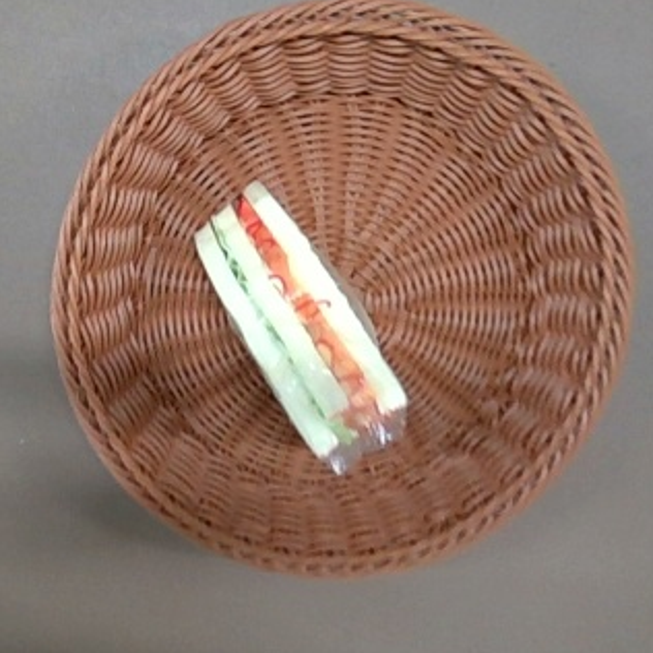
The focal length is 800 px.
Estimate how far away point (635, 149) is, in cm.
43.8
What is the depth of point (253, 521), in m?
0.45
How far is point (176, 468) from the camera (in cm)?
45.1
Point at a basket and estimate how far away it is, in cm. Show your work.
Location: (437, 166)
Edge pixels: (193, 538), (495, 35)
Span in pixels = sqrt((495 - 193)^2 + (538 - 35)^2) = 587 px
Actual span ≈ 29.1 cm
Distance = focal length * actual span / span in pixels = 800 * 29.1 / 587 = 39.7 cm
